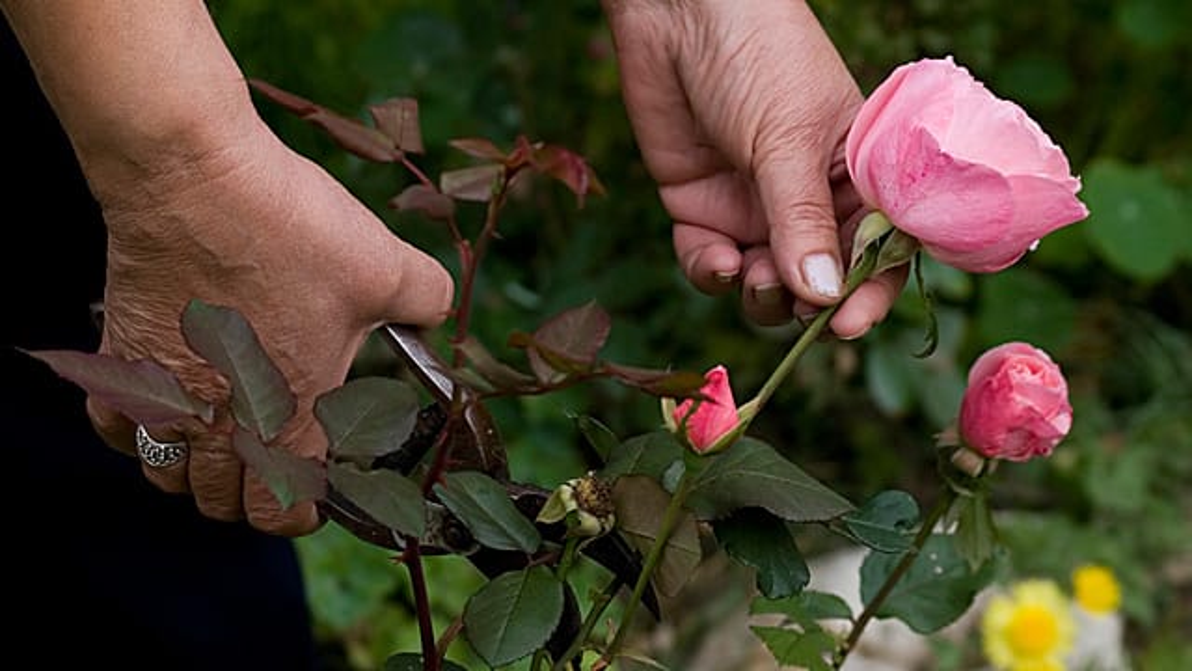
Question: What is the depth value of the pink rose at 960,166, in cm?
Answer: 86.3 centimetres

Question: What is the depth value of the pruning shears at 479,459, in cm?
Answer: 92.5 centimetres

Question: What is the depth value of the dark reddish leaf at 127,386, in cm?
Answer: 80.5 centimetres

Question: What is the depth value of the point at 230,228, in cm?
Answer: 91.1 centimetres

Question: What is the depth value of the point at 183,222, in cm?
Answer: 90.8 centimetres

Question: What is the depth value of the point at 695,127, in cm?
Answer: 115.1 centimetres

